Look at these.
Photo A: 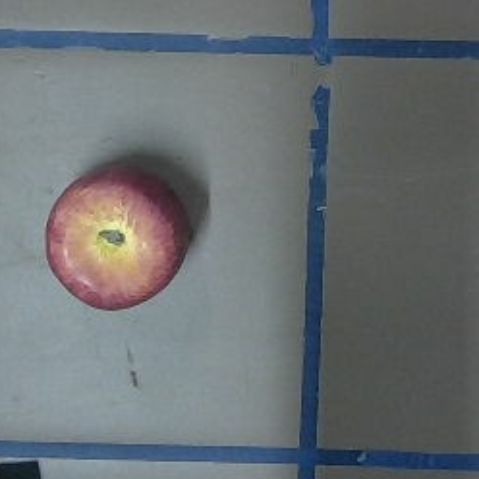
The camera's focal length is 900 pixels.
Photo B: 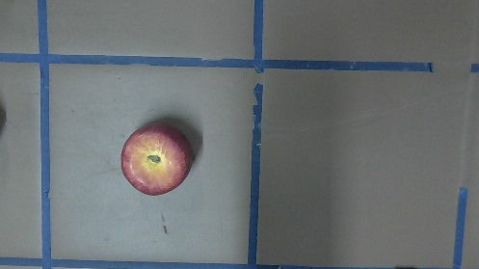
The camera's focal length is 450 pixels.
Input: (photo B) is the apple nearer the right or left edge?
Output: left
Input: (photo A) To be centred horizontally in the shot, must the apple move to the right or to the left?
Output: right
